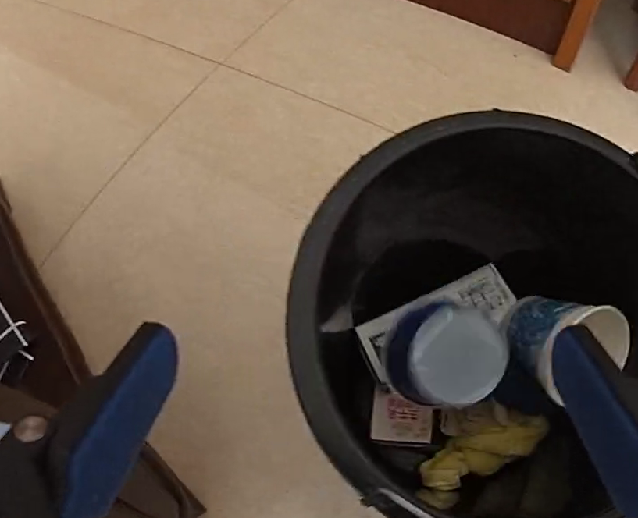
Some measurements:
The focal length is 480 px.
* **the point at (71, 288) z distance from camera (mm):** 487
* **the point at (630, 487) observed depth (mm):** 66
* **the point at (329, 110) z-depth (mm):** 580
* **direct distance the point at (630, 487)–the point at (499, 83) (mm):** 628
